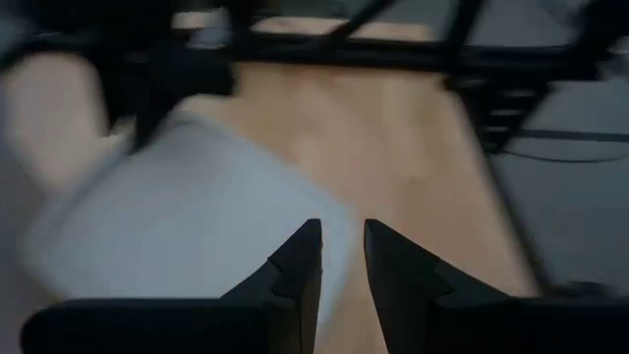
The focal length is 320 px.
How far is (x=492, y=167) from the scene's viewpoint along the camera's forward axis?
16.05 inches

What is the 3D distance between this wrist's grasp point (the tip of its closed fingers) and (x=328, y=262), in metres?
0.215

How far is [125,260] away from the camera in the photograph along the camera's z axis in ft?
0.983

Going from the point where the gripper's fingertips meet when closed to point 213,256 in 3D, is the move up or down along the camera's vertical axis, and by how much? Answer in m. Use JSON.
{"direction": "down", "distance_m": 0.056}

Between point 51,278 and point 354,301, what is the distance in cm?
28.0

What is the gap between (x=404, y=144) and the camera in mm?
431

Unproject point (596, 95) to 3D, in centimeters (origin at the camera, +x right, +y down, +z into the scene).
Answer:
(161.2, -48.4, 181.4)

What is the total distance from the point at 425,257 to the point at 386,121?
40.4 centimetres

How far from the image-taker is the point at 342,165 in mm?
400

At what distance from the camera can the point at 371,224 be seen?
10.2 centimetres

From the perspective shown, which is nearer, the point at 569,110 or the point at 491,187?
the point at 491,187

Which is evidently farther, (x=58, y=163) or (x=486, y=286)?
(x=58, y=163)

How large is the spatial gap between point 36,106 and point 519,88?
30.04 inches

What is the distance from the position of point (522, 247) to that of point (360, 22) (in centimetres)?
38.7

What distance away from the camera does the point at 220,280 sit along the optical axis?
0.298 meters

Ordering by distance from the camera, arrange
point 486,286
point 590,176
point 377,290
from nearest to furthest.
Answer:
point 486,286 → point 377,290 → point 590,176

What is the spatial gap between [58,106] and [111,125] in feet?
0.905

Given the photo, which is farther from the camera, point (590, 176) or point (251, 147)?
point (590, 176)

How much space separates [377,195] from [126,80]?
27.4 cm

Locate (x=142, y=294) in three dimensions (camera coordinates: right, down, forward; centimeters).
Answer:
(-15.5, 10.2, 28.2)

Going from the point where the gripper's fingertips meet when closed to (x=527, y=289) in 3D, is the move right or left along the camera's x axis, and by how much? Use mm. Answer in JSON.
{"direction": "right", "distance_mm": 194}

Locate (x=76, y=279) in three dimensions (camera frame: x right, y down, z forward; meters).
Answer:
(-0.219, 0.091, 0.287)

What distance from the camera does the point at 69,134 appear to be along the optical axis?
41.7 centimetres

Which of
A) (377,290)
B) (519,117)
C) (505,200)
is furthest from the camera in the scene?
(519,117)

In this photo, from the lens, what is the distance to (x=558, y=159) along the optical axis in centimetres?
148.4

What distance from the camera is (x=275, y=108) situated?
47.0 cm

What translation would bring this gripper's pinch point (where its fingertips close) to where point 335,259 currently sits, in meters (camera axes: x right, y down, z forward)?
(0.009, 0.060, 0.208)
